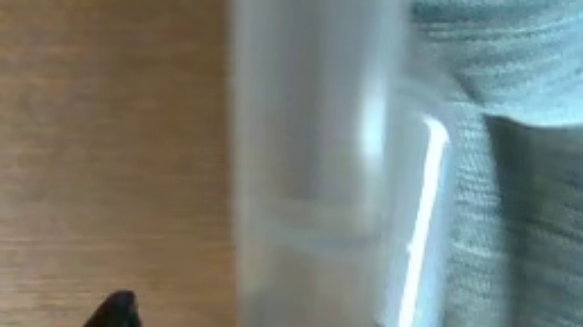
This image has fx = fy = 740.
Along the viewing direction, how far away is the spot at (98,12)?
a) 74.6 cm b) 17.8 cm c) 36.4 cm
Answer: b
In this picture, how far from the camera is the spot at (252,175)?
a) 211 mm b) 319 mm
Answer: a
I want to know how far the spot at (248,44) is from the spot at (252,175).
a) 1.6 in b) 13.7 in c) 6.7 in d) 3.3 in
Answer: a
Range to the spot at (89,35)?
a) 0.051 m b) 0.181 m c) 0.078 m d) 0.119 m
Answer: b
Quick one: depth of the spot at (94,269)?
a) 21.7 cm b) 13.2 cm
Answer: a
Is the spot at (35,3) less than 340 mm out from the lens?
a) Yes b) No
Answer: a
